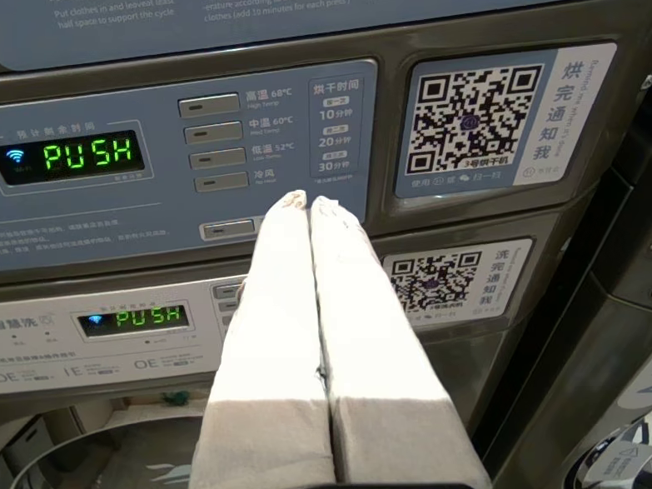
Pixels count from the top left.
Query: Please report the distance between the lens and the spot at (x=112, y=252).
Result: Roughly 29.6 centimetres from the viewpoint.
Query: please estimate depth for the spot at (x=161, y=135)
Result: Approximately 24.7 centimetres.
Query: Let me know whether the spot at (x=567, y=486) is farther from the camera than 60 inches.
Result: No
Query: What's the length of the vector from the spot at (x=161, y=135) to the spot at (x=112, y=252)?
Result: The distance is about 8.6 centimetres.
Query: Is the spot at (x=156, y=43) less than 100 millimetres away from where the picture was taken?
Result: No
